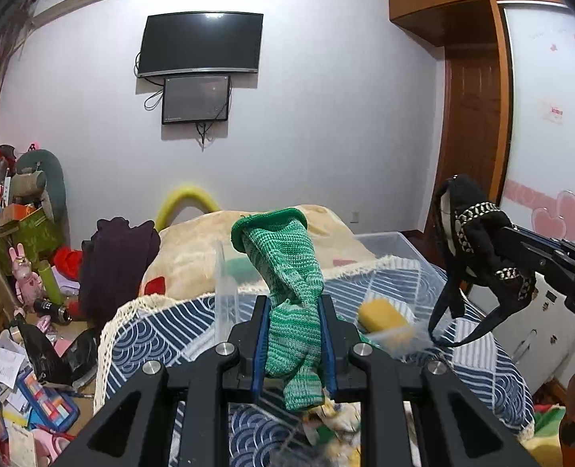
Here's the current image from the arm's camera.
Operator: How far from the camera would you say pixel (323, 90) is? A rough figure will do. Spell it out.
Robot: one hundred forty-six centimetres
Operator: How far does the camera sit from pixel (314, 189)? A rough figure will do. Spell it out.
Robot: one hundred seventy-five centimetres
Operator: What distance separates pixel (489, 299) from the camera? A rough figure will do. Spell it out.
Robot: one hundred four centimetres
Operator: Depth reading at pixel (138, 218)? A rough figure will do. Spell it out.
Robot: one hundred forty centimetres
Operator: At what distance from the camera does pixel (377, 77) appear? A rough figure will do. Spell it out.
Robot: one hundred fifty-three centimetres
